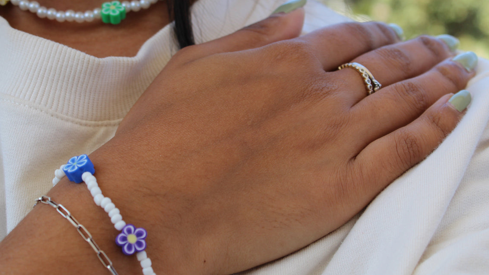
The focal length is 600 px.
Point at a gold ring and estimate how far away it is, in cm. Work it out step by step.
Location: (365, 75)
Endpoints: (346, 62), (379, 89)
Apparent span = √((379 - 346)² + (89 - 62)²) = 43 px
Actual span ≈ 1.5 cm
Depth = focal length · actual span / apparent span = 600 · 1.5 / 43 = 20.9 cm
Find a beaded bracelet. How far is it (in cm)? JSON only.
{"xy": [123, 238], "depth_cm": 17.3}
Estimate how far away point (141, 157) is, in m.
0.187
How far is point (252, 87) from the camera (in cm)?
20.5
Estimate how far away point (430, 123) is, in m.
0.205
